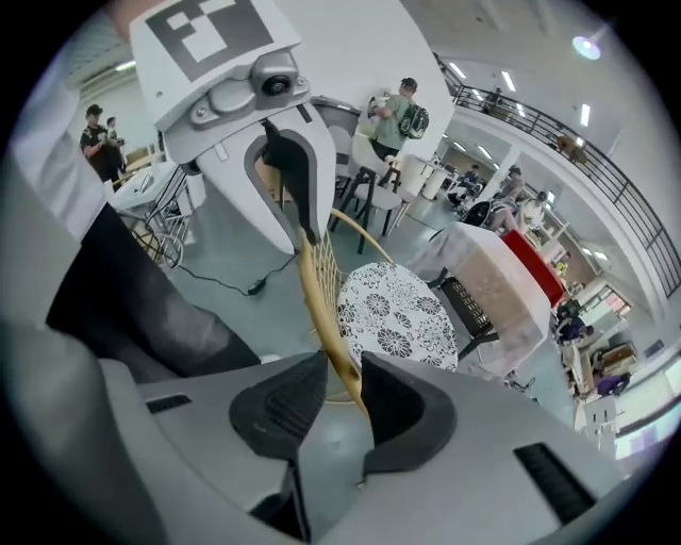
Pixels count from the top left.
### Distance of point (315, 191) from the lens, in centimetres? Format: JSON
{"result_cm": 11.8}

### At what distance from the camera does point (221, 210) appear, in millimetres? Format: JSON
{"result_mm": 1255}

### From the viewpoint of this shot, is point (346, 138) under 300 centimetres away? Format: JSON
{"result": true}

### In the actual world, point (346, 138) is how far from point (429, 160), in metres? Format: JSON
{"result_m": 2.771}

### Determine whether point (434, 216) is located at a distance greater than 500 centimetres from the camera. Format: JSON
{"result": false}

